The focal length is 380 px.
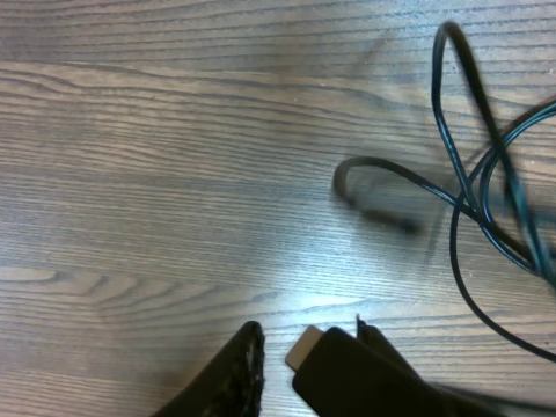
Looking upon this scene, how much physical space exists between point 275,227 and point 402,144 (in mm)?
108

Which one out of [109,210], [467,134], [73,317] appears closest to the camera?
[467,134]

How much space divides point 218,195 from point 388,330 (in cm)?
17.6

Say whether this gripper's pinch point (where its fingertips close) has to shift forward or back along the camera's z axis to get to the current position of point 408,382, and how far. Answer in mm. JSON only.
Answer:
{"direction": "back", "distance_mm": 33}

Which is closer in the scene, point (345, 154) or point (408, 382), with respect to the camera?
point (408, 382)

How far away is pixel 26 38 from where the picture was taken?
251 mm

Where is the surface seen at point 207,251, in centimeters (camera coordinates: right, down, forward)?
(-5.3, 3.4, 29.7)

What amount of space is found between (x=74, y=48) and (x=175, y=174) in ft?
0.323

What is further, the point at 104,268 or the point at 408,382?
the point at 104,268

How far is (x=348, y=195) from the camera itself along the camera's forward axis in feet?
0.853

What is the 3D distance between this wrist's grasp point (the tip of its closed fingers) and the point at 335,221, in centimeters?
18.0

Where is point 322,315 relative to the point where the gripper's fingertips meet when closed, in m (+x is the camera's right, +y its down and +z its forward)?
(0.029, 0.054, 0.212)

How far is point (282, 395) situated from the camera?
0.352 metres

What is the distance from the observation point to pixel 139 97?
25.5 cm

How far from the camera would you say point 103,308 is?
338mm

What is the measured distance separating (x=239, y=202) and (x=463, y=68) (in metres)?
0.171

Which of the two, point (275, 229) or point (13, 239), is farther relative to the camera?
point (13, 239)

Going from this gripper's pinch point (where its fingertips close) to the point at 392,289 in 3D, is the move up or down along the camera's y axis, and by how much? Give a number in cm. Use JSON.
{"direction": "down", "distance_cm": 2.9}

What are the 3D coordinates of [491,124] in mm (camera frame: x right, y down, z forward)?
(135, -53, 225)

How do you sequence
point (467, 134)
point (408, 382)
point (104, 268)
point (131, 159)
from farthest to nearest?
point (104, 268)
point (131, 159)
point (467, 134)
point (408, 382)

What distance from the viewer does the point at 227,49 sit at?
0.766 feet

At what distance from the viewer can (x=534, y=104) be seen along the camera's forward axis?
21.6cm

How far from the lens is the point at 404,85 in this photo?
0.736 feet

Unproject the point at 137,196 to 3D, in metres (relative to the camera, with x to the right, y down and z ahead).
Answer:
(-0.102, -0.009, 0.286)

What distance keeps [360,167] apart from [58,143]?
212 millimetres

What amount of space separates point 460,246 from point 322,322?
126mm

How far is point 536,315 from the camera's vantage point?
27.6cm
